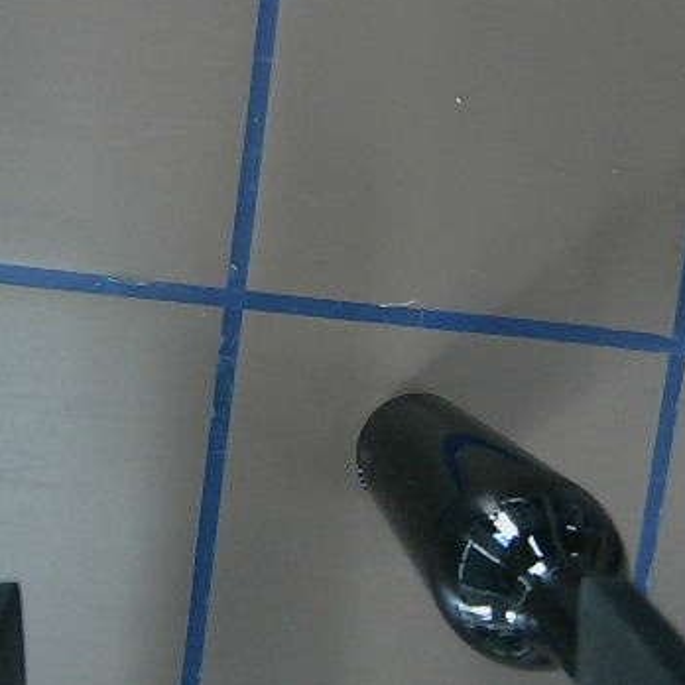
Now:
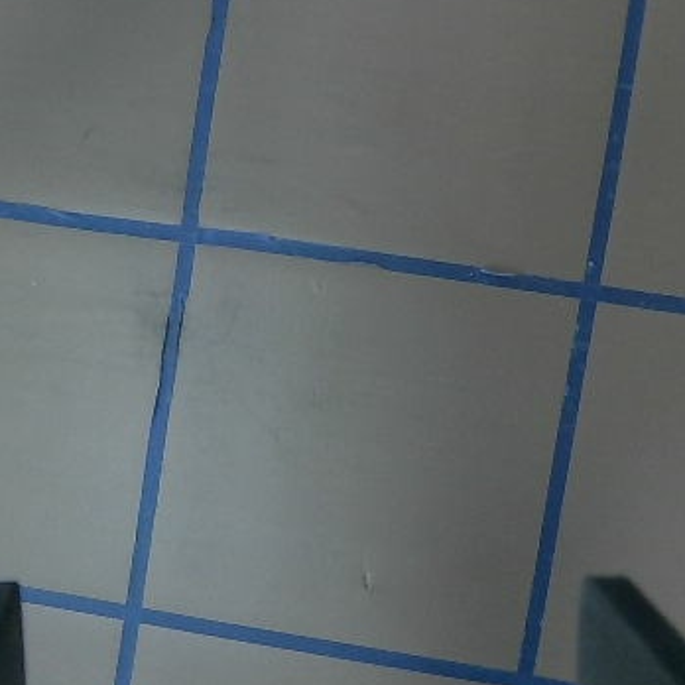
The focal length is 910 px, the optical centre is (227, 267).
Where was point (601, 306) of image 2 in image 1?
[248, 314]
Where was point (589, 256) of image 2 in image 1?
[232, 259]
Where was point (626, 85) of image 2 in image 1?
[265, 58]
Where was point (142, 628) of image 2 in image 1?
out of view
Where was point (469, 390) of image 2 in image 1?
[103, 419]
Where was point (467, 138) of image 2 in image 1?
[84, 124]
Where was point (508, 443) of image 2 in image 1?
[151, 476]
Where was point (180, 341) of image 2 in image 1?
out of view
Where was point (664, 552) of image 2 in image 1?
[329, 584]
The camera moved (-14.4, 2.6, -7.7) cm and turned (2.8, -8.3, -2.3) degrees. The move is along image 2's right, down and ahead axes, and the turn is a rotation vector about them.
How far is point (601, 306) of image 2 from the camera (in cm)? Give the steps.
Same point in image 1: (248, 314)
Lens distortion: small
With the camera's turn undone = (248, 314) rotated by (-2.8, 8.3, 2.3) degrees = (379, 363)
Shift in x = 379 − 601 = -222 px
Pixels from centre = 379 − 227 = 152 px
Depth = (focal length × move right − pixels from centre × move ahead) ÷ shift = (910 × (-14.4) − 152 × (-7.7)) ÷ (-222) = (-13104 − (-1170.4)) ÷ (-222) = -11933.6 ÷ (-222) = 53.8 cm
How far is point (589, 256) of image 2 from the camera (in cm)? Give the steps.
Same point in image 1: (232, 259)
Lens distortion: small
With the camera's turn undone = (232, 259) rotated by (-2.8, 8.3, 2.3) degrees = (364, 307)
Shift in x = 364 − 589 = -225 px
Pixels from centre = 364 − 227 = 137 px
Depth = (focal length × move right − pixels from centre × move ahead) ÷ shift = (910 × (-14.4) − 137 × (-7.7)) ÷ (-225) = (-13104 − (-1054.9)) ÷ (-225) = -12049.1 ÷ (-225) = 53.6 cm
